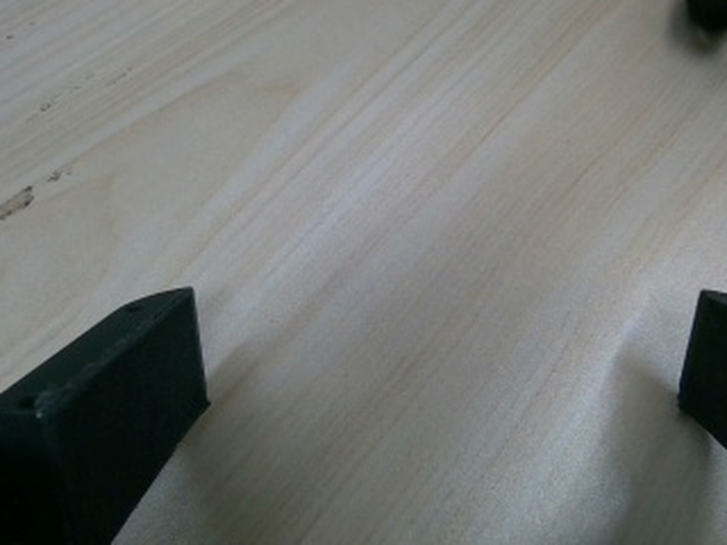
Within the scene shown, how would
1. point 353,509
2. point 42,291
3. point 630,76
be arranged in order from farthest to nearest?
point 630,76 → point 42,291 → point 353,509

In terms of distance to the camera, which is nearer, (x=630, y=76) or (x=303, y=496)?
(x=303, y=496)

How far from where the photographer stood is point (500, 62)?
0.137 meters

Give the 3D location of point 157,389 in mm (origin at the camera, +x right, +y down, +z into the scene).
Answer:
(-30, 17, 74)

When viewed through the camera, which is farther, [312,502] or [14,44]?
[14,44]

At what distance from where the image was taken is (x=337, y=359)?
101 millimetres

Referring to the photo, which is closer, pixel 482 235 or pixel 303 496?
pixel 303 496

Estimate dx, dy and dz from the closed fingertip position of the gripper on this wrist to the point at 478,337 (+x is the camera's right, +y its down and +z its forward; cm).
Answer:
(0.6, 0.7, -1.0)

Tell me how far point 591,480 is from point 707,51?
0.419ft

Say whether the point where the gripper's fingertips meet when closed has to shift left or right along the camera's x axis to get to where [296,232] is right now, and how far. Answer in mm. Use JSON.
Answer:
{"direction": "left", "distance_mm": 33}

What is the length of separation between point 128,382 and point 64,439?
0.038 feet

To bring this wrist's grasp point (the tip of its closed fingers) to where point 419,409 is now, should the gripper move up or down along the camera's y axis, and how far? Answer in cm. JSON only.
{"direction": "down", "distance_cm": 2.0}

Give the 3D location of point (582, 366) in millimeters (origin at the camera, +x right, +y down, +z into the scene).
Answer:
(45, 19, 97)

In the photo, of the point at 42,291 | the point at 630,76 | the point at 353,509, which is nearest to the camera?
the point at 353,509

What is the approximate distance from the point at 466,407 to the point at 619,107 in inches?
3.61

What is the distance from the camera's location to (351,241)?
0.113m

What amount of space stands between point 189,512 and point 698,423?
0.095 meters

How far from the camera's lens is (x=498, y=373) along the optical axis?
98mm

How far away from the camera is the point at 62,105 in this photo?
5.43 inches

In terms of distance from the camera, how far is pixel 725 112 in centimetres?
12.5

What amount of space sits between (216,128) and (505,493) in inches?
4.32

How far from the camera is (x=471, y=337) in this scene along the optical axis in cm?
10.1

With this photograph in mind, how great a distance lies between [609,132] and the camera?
12.4 centimetres

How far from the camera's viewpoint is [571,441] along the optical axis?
9.1 centimetres

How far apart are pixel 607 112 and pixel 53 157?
14.5 centimetres

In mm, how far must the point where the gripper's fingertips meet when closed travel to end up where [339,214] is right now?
31

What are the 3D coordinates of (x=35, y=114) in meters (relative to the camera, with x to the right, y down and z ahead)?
(-0.088, -0.042, 0.137)
